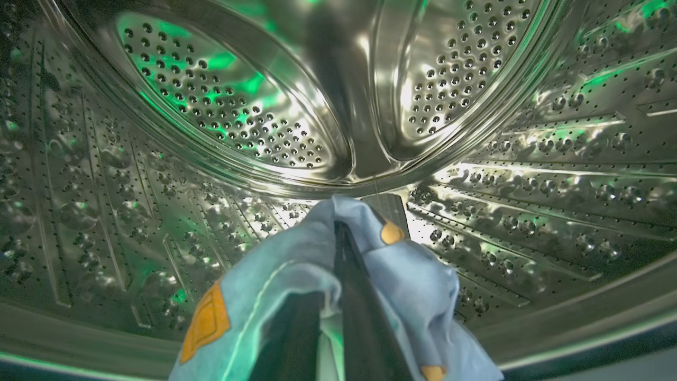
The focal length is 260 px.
the surface at column 612, row 58 depth from viewpoint: 196 mm.
farther object (the surface at column 518, row 165 | the surface at column 576, row 142): The surface at column 518, row 165.
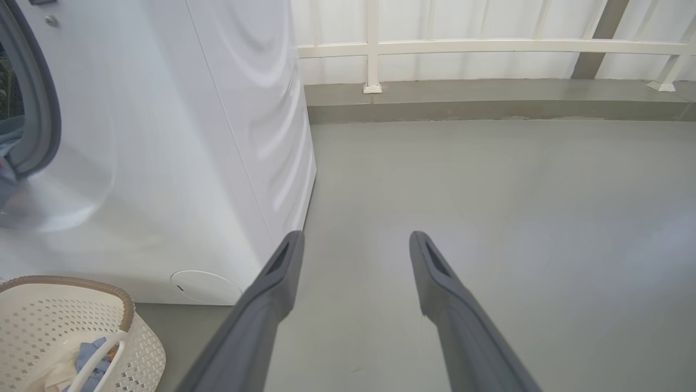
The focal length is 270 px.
the surface at column 64, row 307 depth from viewpoint: 390 mm.
farther object (the surface at column 62, row 43 | the surface at column 330, row 374): The surface at column 330, row 374.
